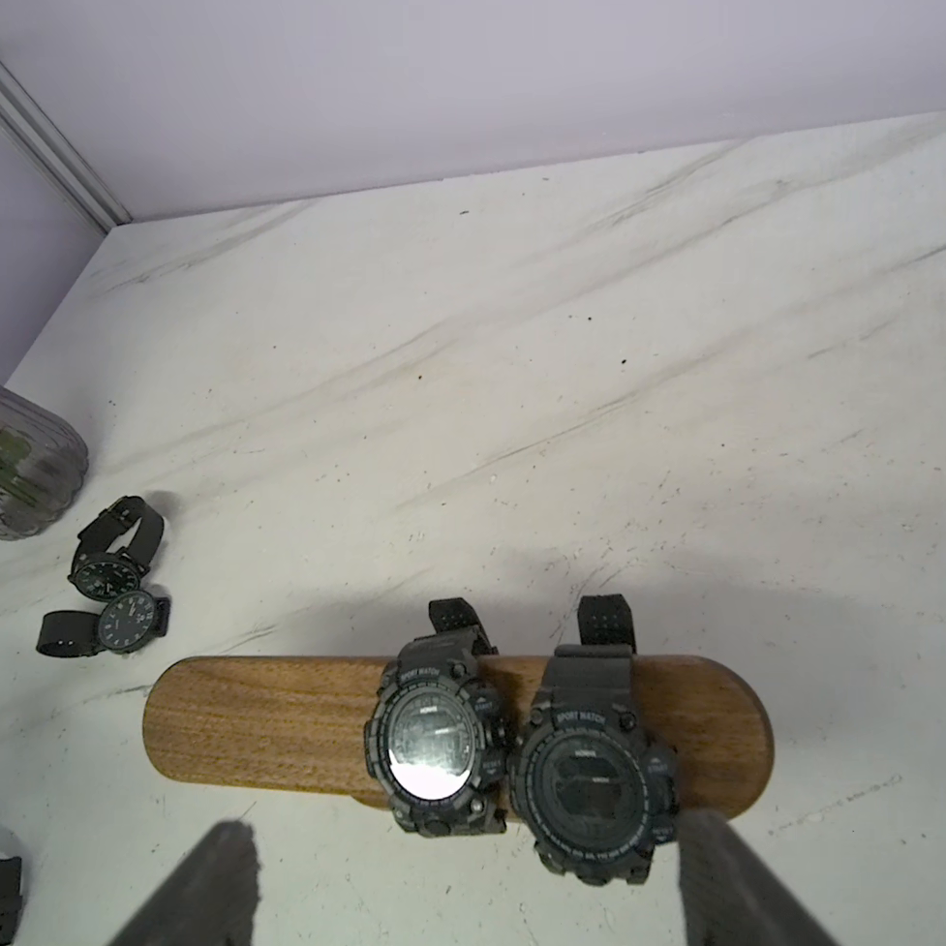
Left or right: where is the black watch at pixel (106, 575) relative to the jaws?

Left.

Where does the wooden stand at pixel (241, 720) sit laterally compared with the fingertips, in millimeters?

Left: 93mm.

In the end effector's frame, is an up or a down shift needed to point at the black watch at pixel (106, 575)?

Down.

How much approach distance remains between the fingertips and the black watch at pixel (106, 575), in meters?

~0.300m.

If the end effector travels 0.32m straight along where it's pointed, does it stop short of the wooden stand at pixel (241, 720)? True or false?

False.

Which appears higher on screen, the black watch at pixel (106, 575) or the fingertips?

The black watch at pixel (106, 575).

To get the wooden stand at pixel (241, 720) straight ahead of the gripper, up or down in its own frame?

Down.

